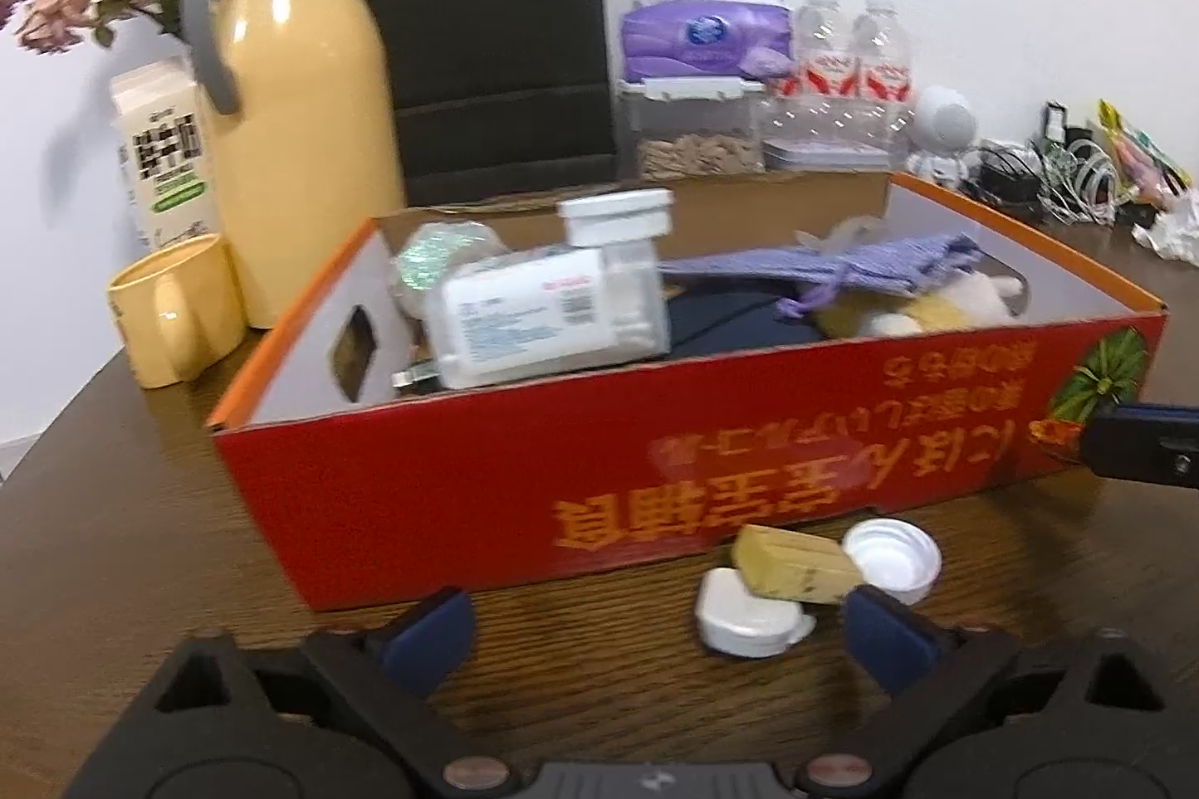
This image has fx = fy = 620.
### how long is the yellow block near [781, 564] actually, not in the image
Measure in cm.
Roughly 3.5 centimeters.

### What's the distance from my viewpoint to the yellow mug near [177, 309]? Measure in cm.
Somewhere near 26.8 centimeters.

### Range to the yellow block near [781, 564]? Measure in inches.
6.1 inches.

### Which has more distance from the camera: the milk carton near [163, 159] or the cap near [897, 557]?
The milk carton is further.

